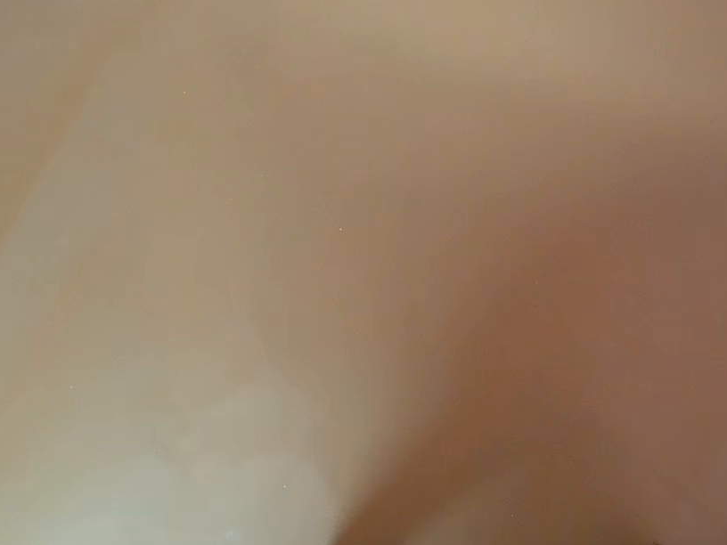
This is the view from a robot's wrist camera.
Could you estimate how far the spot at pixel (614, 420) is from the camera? ~0.087 meters
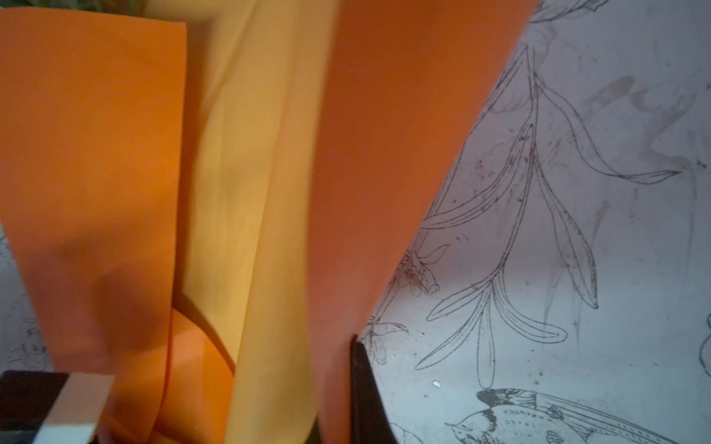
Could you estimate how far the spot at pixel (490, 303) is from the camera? ~0.142 meters
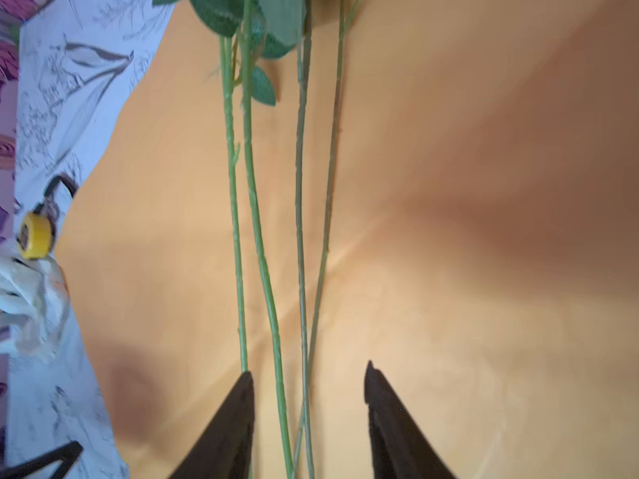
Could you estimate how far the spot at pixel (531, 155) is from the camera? ~0.144 meters
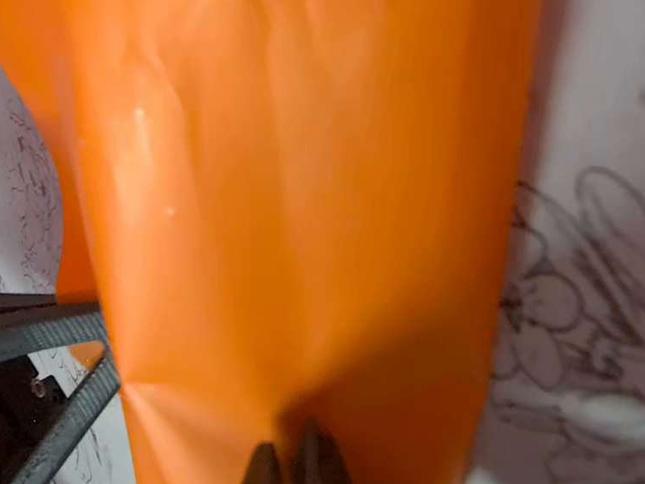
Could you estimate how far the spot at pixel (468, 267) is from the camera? ~0.082 meters
